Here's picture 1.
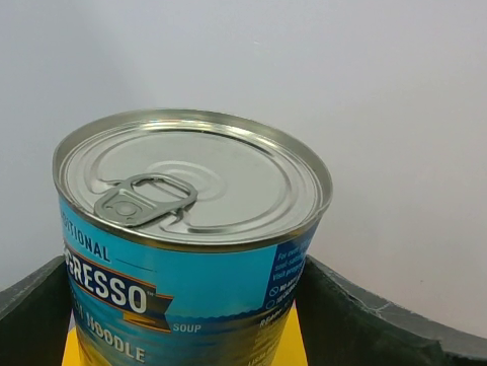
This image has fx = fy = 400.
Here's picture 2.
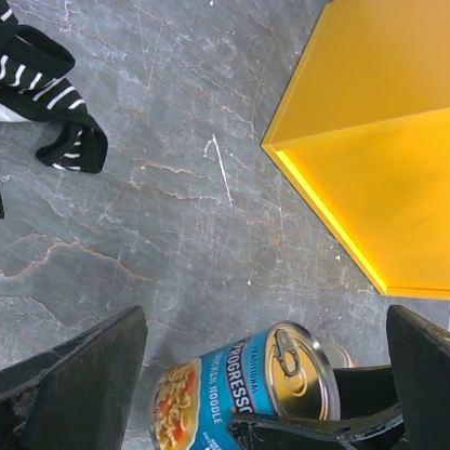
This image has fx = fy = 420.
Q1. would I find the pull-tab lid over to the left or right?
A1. right

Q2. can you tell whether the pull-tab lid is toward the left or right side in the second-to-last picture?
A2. left

